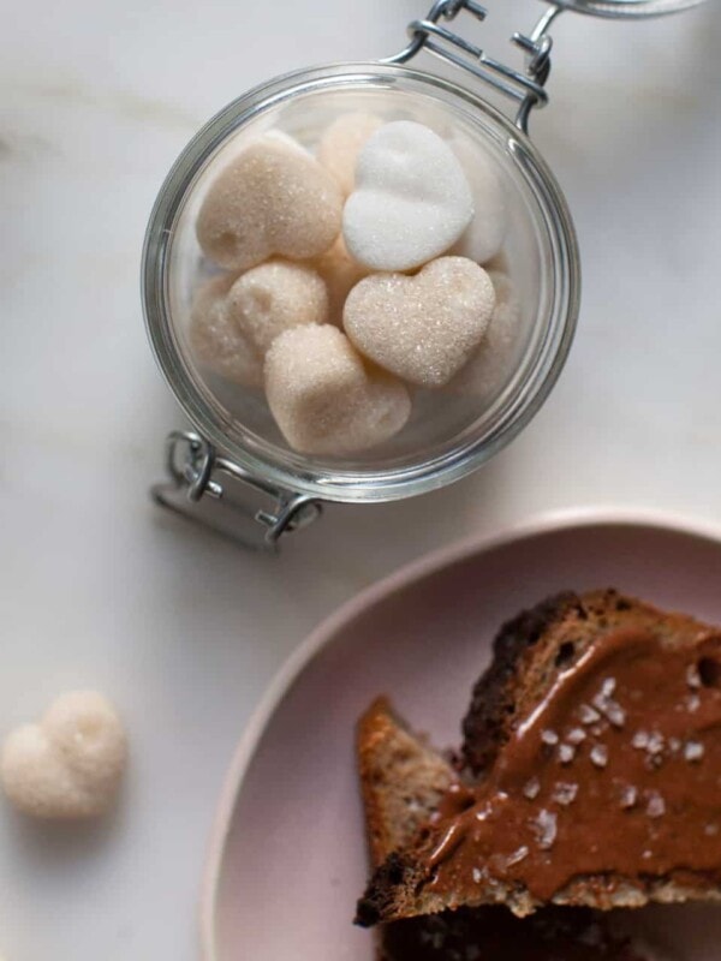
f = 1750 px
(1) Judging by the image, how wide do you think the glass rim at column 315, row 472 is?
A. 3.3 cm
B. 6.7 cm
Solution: B
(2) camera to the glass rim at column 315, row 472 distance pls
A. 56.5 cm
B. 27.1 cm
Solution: B
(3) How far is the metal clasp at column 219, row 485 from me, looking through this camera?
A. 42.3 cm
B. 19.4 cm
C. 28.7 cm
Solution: C
